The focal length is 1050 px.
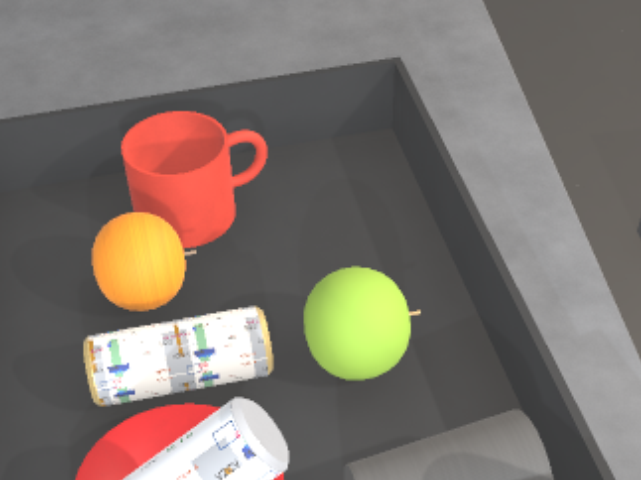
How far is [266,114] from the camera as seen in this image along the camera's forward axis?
97.3 centimetres

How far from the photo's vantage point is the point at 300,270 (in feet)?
2.875

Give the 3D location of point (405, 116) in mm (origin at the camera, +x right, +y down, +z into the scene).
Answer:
(76, -110, 961)

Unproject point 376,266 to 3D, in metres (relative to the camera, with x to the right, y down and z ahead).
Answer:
(0.046, 0.023, 0.878)

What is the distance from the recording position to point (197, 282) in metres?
0.868

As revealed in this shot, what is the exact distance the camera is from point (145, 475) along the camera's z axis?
61.6 cm

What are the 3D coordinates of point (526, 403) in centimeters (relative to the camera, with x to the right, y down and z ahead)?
(14.9, 11.8, 75.2)

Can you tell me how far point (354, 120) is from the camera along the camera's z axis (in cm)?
100.1

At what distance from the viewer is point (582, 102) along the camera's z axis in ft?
8.501

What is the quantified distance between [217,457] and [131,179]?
0.339 meters

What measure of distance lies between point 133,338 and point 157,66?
43.6cm

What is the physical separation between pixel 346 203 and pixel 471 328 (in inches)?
7.08

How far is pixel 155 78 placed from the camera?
1093 millimetres

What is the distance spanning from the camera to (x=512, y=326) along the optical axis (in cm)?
75.7

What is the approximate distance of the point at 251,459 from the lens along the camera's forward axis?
594 mm
